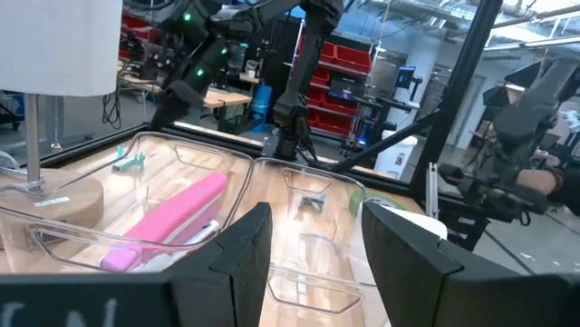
How far in the gripper's pointing direction does the slim pink stapler lie beyond the fingertips? Report lengths in inches. Format: JSON
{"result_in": 6.9}
Relative to the hand, does the slim pink stapler fall on the left or right? Format: JSON
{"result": "left"}
Self-check: in my camera frame, up or down to aim at the slim pink stapler? Format: JSON
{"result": "down"}
